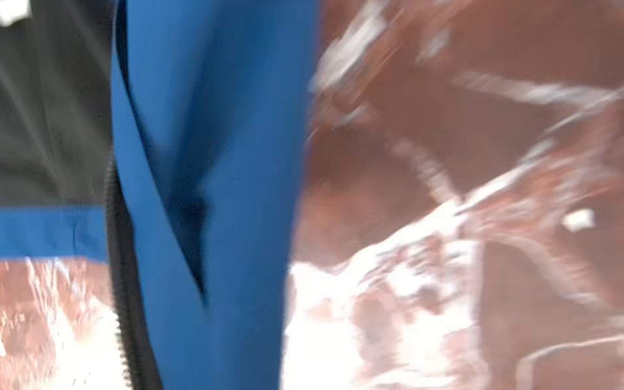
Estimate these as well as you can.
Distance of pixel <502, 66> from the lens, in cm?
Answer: 20.4
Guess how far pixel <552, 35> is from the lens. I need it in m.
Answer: 0.204
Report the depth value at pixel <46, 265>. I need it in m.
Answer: 0.203
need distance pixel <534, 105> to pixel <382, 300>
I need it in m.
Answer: 0.099
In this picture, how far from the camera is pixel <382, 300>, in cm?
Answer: 21.2
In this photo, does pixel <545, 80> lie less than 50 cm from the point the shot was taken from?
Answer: yes
